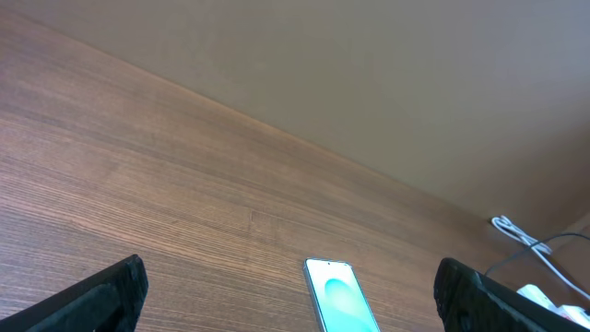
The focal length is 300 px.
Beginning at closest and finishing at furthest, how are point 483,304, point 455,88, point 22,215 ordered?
point 483,304
point 22,215
point 455,88

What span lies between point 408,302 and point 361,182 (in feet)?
0.911

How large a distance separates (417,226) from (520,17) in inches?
17.08

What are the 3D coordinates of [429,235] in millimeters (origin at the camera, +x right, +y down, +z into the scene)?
(263, 135, 584)

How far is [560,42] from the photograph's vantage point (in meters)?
0.579

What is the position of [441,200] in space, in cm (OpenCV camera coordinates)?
(38.4, 8.9, 78.4)

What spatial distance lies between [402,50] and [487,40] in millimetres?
166

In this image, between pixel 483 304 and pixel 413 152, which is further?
pixel 413 152

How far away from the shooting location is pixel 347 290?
13.40 inches

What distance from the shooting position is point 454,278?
8.5 cm

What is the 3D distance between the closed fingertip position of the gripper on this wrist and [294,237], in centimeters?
29.3

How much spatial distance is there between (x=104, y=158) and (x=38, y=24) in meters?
0.352

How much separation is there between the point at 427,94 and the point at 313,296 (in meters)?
0.489

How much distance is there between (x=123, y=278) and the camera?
0.266 ft

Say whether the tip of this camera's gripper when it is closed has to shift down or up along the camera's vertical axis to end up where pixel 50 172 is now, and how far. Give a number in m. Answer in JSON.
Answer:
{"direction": "up", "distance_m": 0.028}

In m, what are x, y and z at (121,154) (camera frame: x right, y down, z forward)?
(-0.205, -0.015, 0.348)

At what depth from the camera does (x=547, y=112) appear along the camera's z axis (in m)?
0.662

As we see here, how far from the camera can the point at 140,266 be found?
92 millimetres

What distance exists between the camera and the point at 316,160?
59.9 cm

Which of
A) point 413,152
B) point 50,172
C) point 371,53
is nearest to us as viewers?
point 50,172

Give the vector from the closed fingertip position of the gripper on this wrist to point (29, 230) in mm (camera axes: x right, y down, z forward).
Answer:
(-210, 16, 139)

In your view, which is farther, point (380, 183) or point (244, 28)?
point (380, 183)

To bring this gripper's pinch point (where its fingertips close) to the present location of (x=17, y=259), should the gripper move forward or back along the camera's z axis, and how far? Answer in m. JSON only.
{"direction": "forward", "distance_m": 0.119}

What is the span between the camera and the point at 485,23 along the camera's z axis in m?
0.548

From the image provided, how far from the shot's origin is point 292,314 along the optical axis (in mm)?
292

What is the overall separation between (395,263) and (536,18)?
0.527 metres
